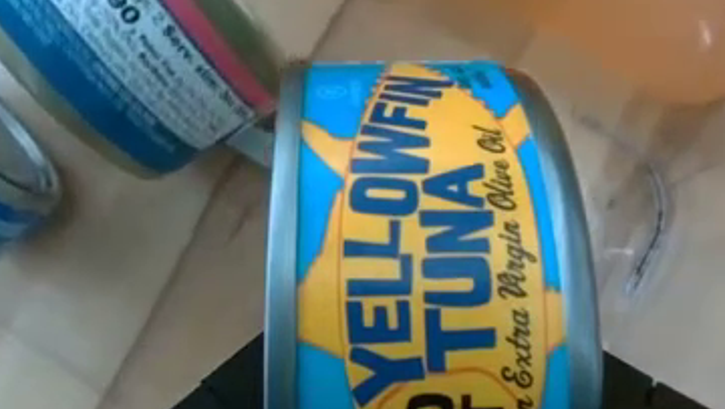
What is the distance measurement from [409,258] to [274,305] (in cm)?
1.4

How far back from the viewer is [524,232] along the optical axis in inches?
2.71

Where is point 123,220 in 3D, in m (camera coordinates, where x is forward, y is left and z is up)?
(0.195, 0.072, -0.005)

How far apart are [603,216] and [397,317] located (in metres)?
0.140

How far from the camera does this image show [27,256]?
0.640 ft

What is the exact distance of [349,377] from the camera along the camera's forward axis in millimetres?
63

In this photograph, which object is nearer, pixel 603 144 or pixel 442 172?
pixel 442 172

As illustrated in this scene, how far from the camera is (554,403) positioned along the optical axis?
66mm

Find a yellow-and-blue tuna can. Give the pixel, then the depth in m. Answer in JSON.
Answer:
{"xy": [427, 327], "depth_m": 0.064}

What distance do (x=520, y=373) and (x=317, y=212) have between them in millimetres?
26

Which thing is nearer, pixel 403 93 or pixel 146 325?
pixel 403 93

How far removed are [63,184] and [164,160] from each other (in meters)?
0.071

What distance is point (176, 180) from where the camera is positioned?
196mm

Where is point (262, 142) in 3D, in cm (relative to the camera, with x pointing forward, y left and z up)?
(19.4, 3.0, 1.9)

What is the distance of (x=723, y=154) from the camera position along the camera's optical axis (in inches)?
7.43

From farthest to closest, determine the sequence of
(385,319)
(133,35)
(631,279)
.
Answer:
(631,279)
(133,35)
(385,319)

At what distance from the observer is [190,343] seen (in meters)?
0.189

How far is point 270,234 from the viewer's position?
0.220ft
